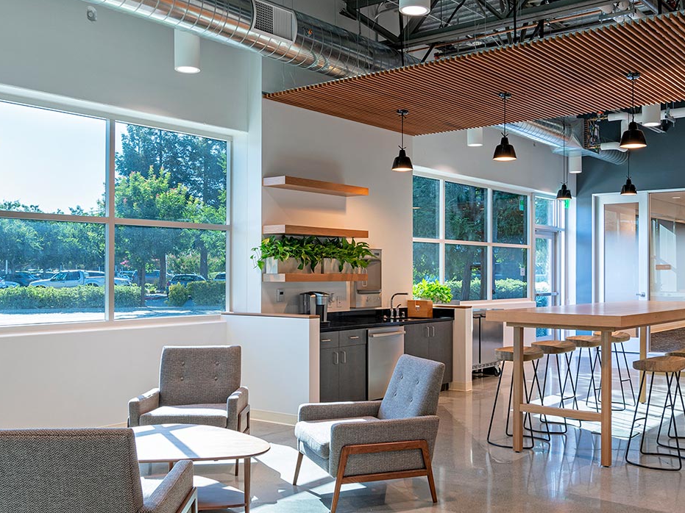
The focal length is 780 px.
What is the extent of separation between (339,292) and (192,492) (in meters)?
5.40

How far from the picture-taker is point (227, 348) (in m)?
6.12

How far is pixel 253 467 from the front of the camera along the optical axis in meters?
5.67

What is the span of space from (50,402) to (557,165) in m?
9.85

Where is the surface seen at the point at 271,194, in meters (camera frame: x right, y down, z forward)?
(-0.71, -0.64, 8.16)

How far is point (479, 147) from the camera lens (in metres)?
11.9

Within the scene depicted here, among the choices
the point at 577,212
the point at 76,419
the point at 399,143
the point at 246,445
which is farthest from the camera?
the point at 577,212

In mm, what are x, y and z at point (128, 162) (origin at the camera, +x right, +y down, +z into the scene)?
(-1988, -882, 7541)

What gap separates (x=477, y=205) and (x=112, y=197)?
647 cm

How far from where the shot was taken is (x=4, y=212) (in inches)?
262

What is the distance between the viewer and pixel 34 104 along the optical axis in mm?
6850

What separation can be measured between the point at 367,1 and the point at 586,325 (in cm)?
455

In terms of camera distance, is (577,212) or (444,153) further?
(577,212)

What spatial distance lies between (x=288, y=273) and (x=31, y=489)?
5.00m

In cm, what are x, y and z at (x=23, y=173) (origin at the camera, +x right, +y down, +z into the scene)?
(-265, -69, 681)

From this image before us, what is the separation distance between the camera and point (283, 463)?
577 cm

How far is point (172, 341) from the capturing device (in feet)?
24.5

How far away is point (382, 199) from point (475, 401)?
275 centimetres

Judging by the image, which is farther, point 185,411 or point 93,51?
point 93,51

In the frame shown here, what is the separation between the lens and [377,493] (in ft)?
16.2

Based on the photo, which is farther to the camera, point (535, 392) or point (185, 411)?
point (535, 392)

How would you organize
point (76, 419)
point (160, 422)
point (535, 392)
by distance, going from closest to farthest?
point (160, 422) → point (76, 419) → point (535, 392)

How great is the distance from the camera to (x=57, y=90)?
668 centimetres
